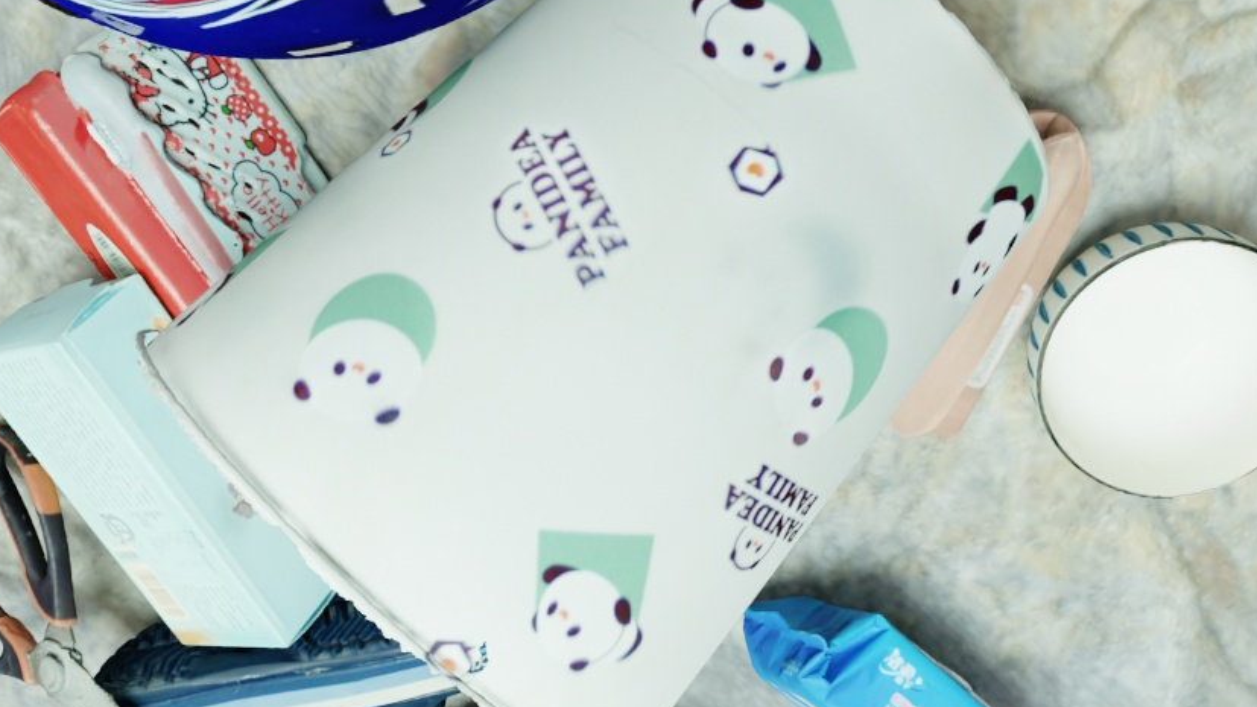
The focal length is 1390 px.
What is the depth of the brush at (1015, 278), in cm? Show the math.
Opposite edges: (1075, 125), (932, 435)
True size across the view ≈ 14.4 cm
Apparent size = √((1075 - 932)² + (435 - 125)²) = 341 px
Distance = focal length · true size / apparent size = 1390 · 14.4 / 341 = 58.7 cm
